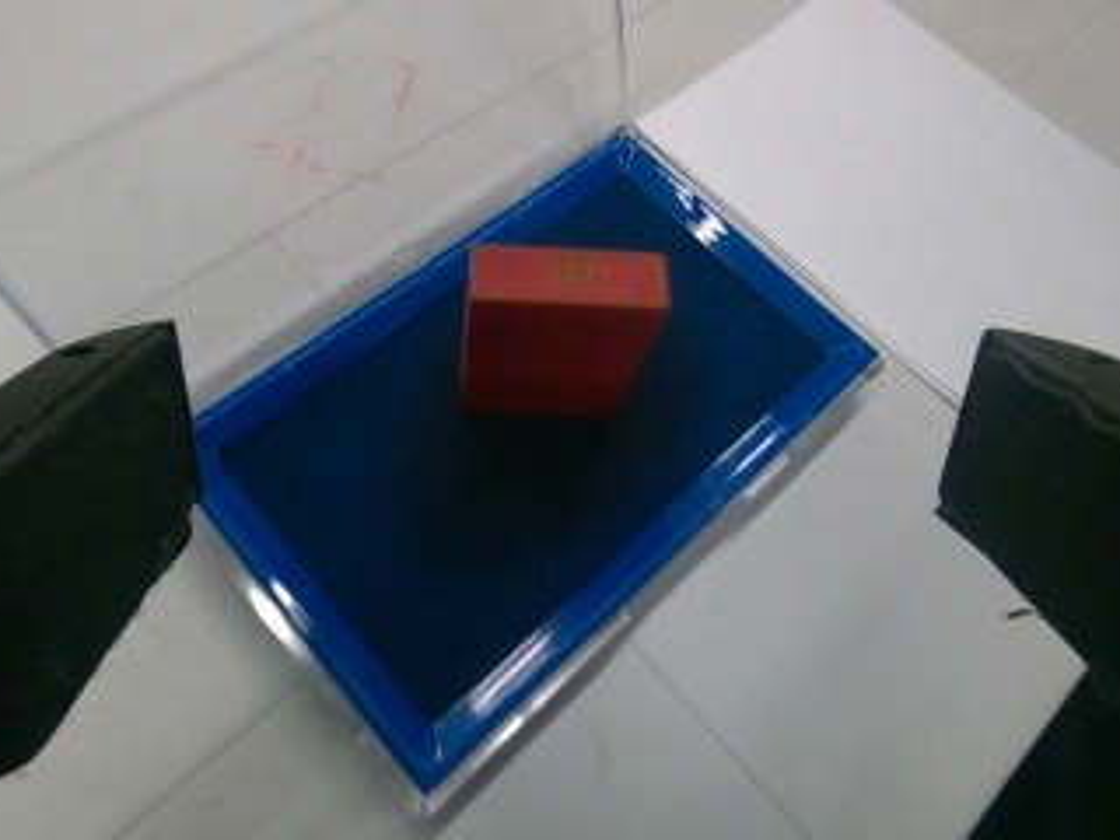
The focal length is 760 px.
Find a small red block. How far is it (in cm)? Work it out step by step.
Position in the image: (565, 323)
Edges: (463, 330), (659, 330)
Apparent size = 659 − 463 = 196 px
True size ≈ 3.3 cm
Depth = focal length × true size / apparent size = 760 × 3.3 / 196 = 12.8 cm
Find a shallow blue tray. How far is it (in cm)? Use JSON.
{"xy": [306, 509], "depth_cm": 14.6}
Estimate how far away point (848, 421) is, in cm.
17.9
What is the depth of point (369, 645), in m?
0.136
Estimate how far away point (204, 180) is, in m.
0.192
